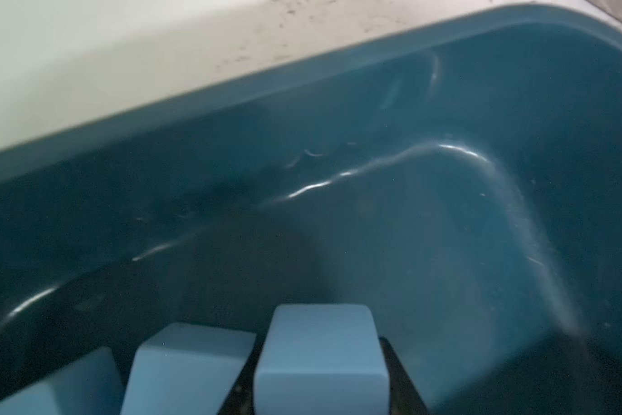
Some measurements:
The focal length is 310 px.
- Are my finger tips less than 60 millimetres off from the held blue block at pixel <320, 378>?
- Yes.
